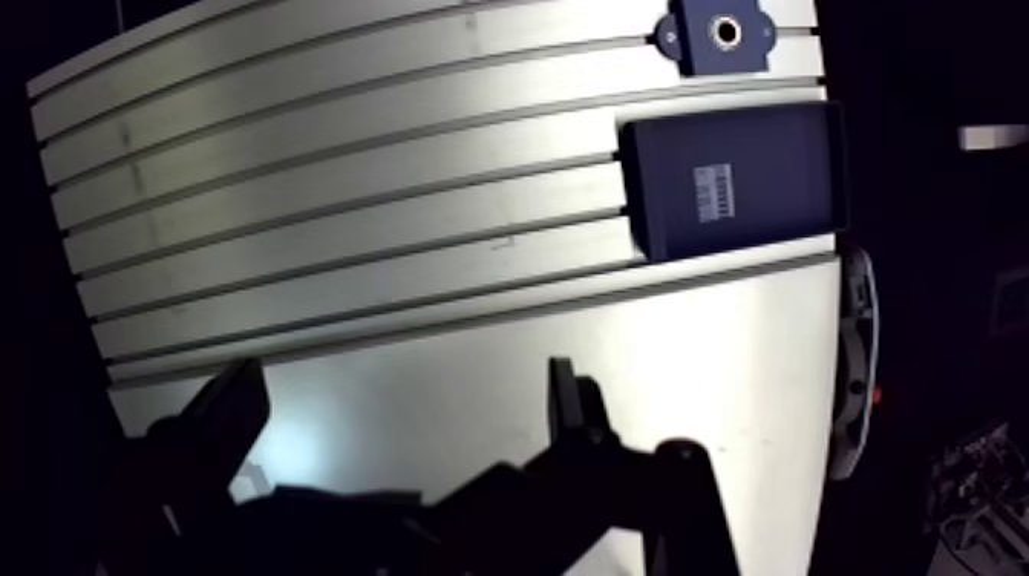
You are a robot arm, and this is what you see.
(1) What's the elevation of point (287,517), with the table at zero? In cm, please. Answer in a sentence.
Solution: Relative to the table, the height of point (287,517) is 42.6 cm.
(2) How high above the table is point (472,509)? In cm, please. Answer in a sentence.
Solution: Relative to the table, the height of point (472,509) is 42.7 cm.
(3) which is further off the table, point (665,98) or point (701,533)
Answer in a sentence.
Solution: The one that's higher is point (701,533).
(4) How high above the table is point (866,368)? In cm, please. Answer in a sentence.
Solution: Point (866,368) is 2.3 cm above the table.
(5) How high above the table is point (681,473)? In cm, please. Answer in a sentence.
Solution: Point (681,473) is 41.4 cm above the table.
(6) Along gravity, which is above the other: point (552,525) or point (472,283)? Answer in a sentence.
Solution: The one that's higher is point (552,525).
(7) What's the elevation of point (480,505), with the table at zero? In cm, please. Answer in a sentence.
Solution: Measured up from the table, point (480,505) is at 42.6 cm.
